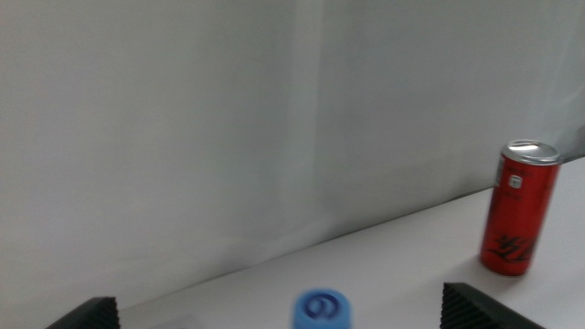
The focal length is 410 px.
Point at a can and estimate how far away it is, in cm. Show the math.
Location: (531, 160)
Edge pixels: (502, 273), (535, 141)
Size in pixels = sqrt((535 - 502)**2 + (273 - 141)**2) = 136 px
True size ~ 14.0 cm
Depth = focal length * true size / size in pixels = 410 * 14.0 / 136 = 42.2 cm
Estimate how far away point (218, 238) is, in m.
0.449
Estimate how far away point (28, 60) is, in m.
0.290
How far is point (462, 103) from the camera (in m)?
0.533
